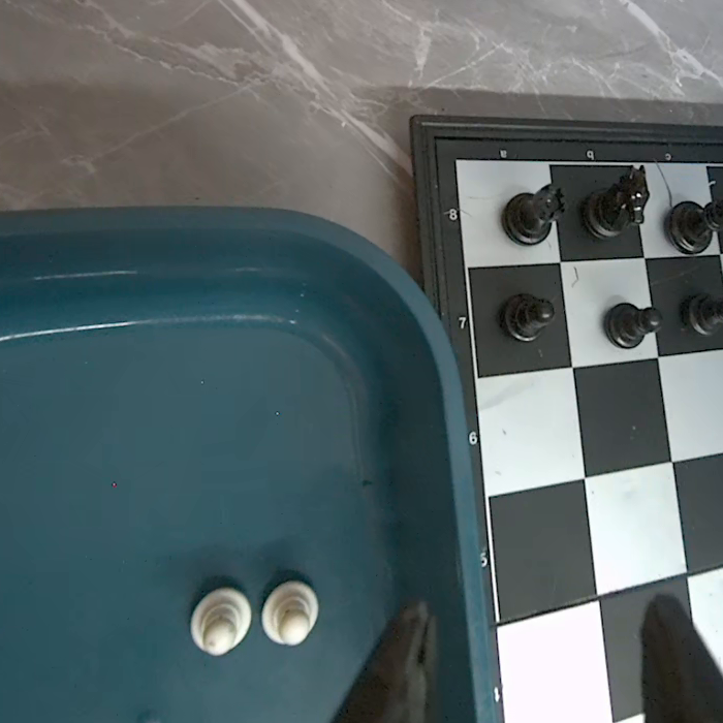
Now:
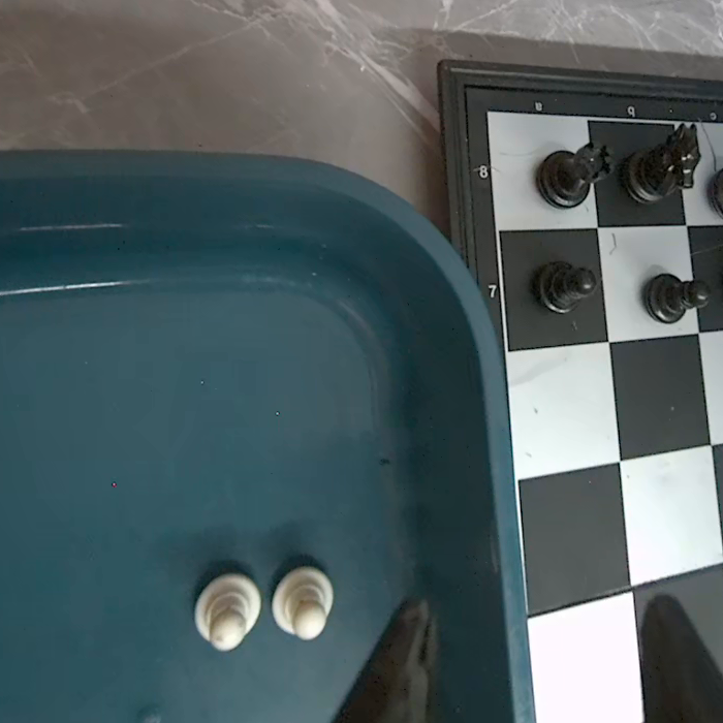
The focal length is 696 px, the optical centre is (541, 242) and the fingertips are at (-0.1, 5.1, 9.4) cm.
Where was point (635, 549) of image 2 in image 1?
[600, 561]
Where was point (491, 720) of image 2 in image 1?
out of view
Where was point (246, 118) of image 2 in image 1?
[238, 172]
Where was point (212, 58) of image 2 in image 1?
[207, 120]
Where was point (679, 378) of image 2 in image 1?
[639, 400]
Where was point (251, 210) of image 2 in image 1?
[242, 255]
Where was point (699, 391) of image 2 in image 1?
[660, 412]
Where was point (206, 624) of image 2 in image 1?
[200, 633]
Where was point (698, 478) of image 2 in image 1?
[660, 493]
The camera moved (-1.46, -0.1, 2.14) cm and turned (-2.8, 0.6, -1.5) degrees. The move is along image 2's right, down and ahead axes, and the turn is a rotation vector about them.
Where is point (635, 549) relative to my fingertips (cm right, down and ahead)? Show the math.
In image 1: (600, 561)
Lens distortion: small
With the camera's turn undone = (600, 561) rotated by (2.8, -0.6, 1.5) degrees = (584, 522)
Disparity in x = 584 - 635 = -51 px
Pixels from centre = 584 - 541 = 43 px
Depth = (focal length × move right - pixels from centre × move ahead) / disparity = (696 × (-1.46) - 43 × 2.14) / (-51) = (-1016.16 - 92.02) / (-51) = -1108.18 / (-51) = 21.7 cm
Right of the camera ≈ 3.0 cm
Down from the camera ≈ 9.0 cm
From the fingertips = (right, down, depth) - fingertips = (3.0, 9.0, 21.7) - (-0.1, 5.1, 9.4) = (3.1, 3.9, 12.3) cm
Between the fingers? no
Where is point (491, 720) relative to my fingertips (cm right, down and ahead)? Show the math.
In image 1: out of view, so can't triangulate
Estimated depth ≈ 16.3 cm
Right of the camera ≈ -1.2 cm
Down from the camera ≈ 10.5 cm
From the fingertips = (right, down, depth) - fingertips = (-1.2, 10.5, 16.3) - (-0.1, 5.1, 9.4) = (-1.1, 5.4, 6.9) cm
Between the fingers? no
